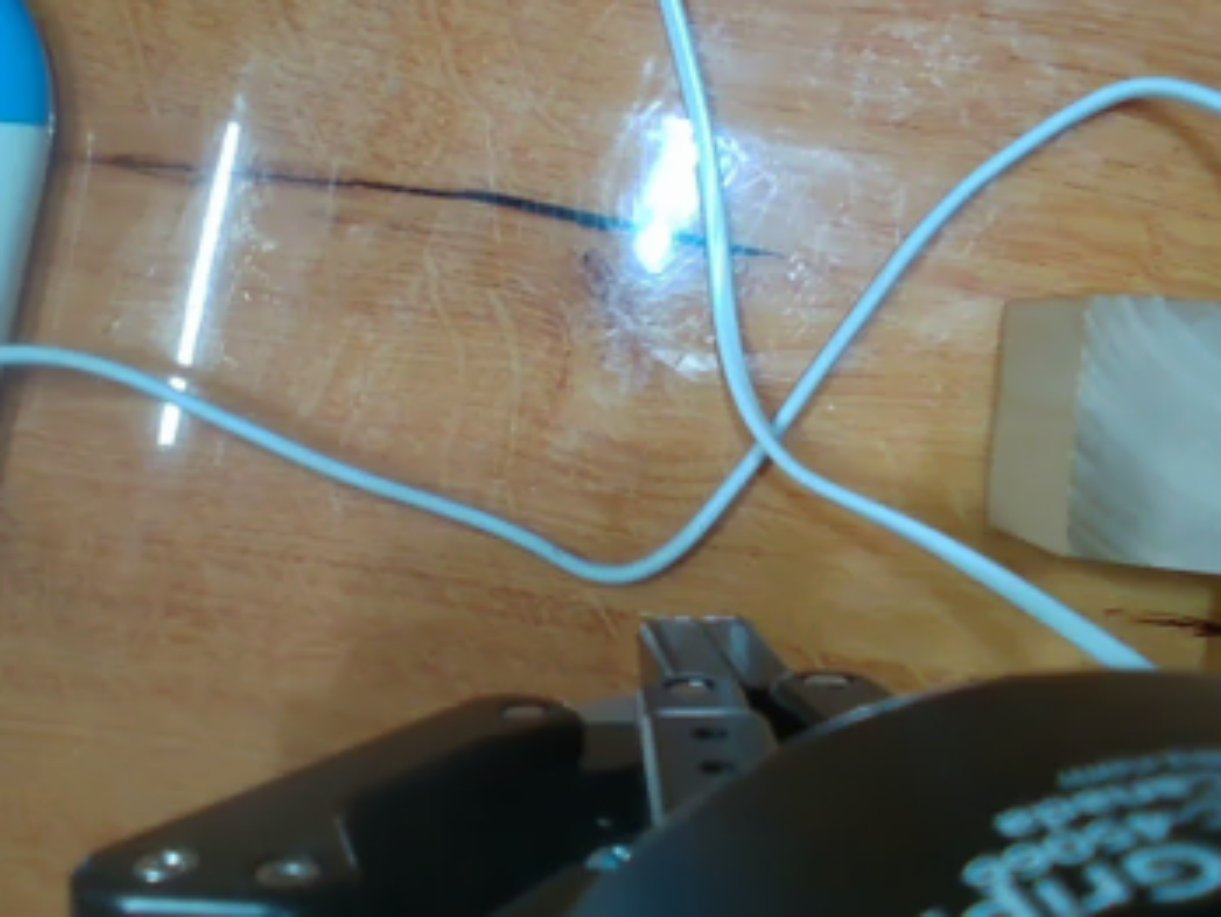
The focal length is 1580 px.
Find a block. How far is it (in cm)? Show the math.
Pixel: (1173, 414)
Edges: (1164, 566), (1188, 301)
Size in pixels = sqrt((1188 - 1164)^2 + (566 - 301)^2) = 266 px
Real size: about 4.7 cm
Distance from the camera = focal length * real size / size in pixels = 1580 * 4.7 / 266 = 27.9 cm
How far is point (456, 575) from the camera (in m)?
0.343
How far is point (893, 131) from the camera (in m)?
0.339
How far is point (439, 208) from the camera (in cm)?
34.7
